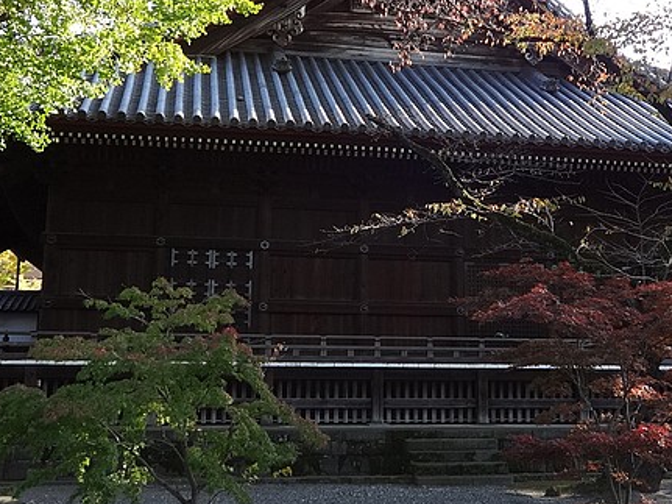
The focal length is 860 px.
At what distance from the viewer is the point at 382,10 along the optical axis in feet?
49.1

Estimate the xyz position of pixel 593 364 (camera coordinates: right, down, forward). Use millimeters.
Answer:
(2030, 883, 6696)

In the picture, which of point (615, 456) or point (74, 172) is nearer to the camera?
point (615, 456)

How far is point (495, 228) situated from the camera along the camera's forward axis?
43.5 feet

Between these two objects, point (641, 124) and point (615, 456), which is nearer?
point (615, 456)

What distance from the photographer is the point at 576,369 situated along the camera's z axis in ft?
25.2

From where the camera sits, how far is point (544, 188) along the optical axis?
520 inches

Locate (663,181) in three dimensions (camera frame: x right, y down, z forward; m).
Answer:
(4.91, -1.05, 12.57)

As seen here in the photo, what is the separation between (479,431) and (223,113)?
18.1 feet

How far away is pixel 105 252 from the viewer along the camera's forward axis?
12.6 metres

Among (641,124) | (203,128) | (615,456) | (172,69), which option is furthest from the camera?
(641,124)

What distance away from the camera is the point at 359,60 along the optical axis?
608 inches

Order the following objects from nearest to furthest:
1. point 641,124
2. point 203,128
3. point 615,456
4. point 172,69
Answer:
point 615,456
point 172,69
point 203,128
point 641,124

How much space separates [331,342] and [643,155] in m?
5.19

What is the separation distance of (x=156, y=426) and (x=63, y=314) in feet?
18.8

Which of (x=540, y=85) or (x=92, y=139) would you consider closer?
(x=92, y=139)

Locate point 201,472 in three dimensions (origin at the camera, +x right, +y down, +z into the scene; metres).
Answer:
(-1.01, 1.66, 6.63)

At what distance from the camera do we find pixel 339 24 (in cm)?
1549

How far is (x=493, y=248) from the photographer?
493 inches

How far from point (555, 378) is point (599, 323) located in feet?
6.98

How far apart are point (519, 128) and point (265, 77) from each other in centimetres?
442

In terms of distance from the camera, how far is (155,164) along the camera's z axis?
1252 cm

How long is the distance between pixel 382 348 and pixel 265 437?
507cm
